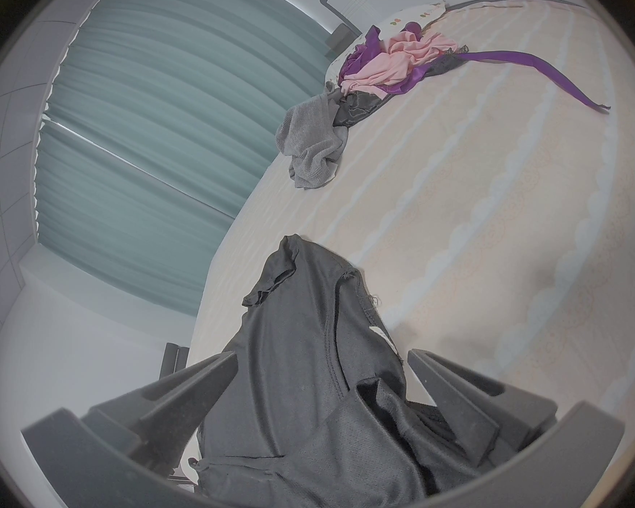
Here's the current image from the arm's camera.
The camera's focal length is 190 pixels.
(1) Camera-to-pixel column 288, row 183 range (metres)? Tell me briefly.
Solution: 0.539 metres.
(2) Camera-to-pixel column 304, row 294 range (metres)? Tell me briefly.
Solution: 0.239 metres.
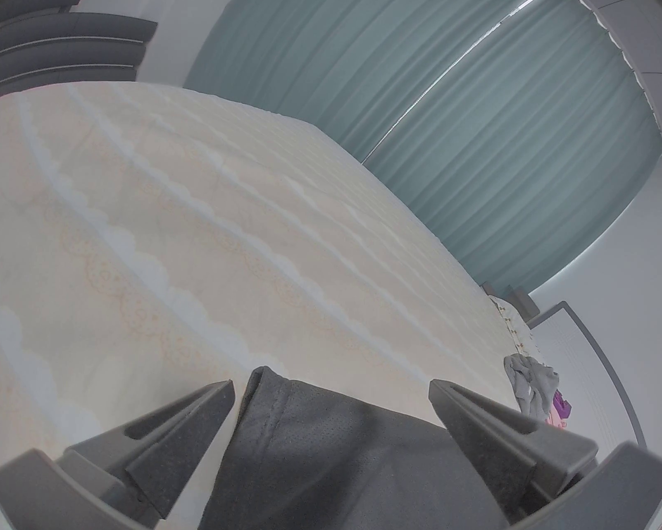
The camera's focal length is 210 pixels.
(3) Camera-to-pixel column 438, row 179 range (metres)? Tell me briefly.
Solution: 1.273 metres.
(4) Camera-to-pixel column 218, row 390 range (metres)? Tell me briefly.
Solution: 0.074 metres.
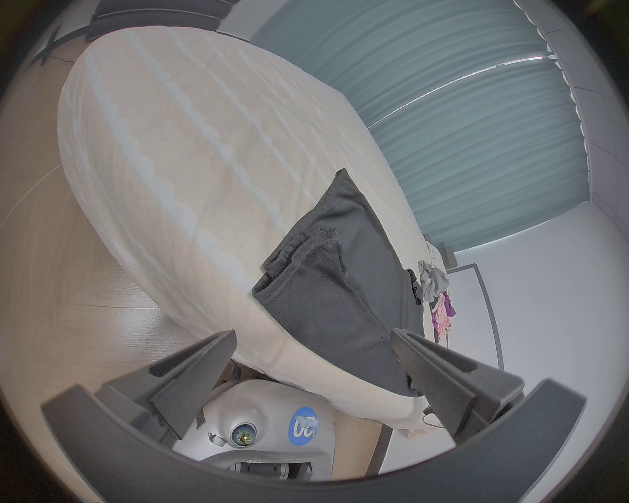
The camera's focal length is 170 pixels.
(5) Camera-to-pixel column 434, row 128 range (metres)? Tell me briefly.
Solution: 1.095 metres.
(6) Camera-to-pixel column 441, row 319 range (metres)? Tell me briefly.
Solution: 0.772 metres.
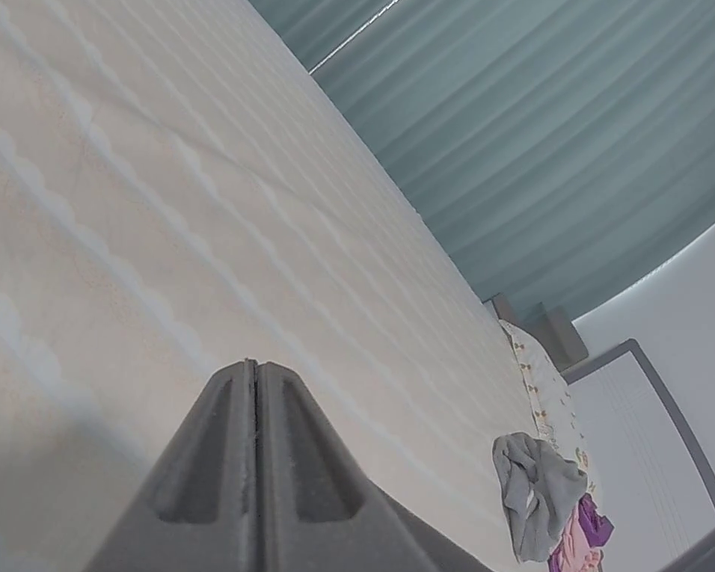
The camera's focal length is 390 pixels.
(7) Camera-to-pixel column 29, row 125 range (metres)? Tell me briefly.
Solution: 0.178 metres.
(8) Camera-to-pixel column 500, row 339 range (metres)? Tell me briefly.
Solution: 1.449 metres.
